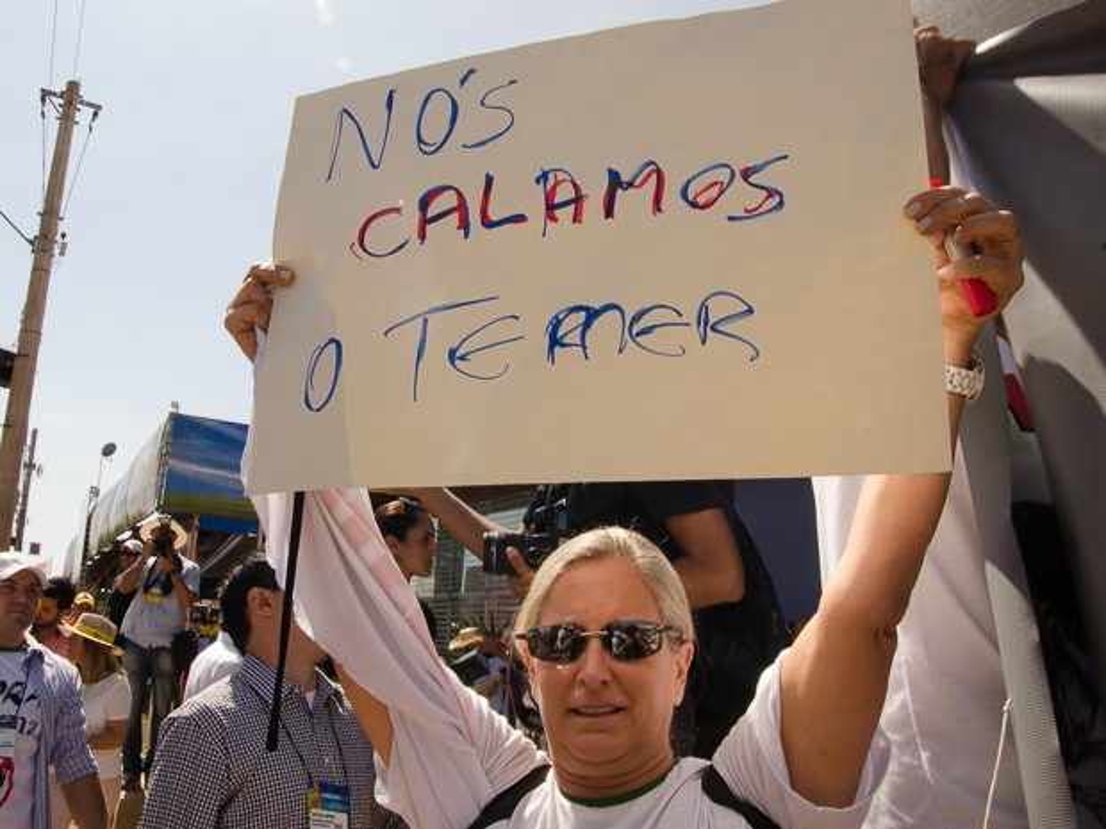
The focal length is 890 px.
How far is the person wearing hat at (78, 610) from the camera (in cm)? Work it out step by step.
Endpoints: (87, 592), (71, 626)
Physical span ≈ 35.4 cm
Apparent span = sqrt((87 - 71)^2 + (626 - 592)^2) = 38 px
Depth = focal length * physical span / apparent span = 890 * 35.4 / 38 = 829.1 cm
